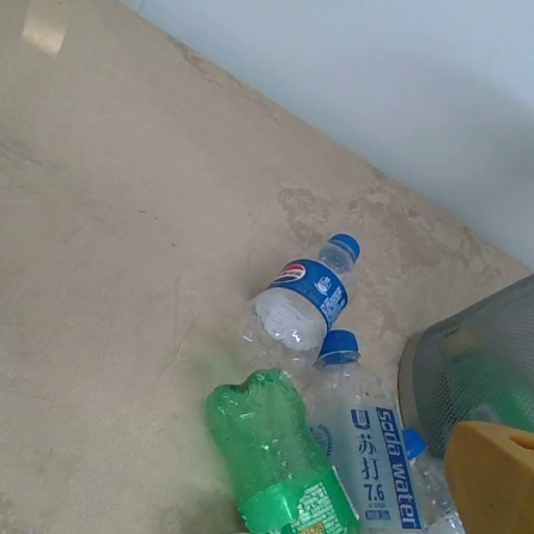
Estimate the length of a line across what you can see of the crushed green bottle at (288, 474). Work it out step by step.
Physical span ≈ 5.8 cm
Opposite edges: (237, 500), (326, 457)
Span in pixels = sqrt((326 - 237)^2 + (500 - 457)^2) = 99 px
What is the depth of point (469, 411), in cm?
35.7
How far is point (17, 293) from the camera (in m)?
0.284
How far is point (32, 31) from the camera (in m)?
0.394
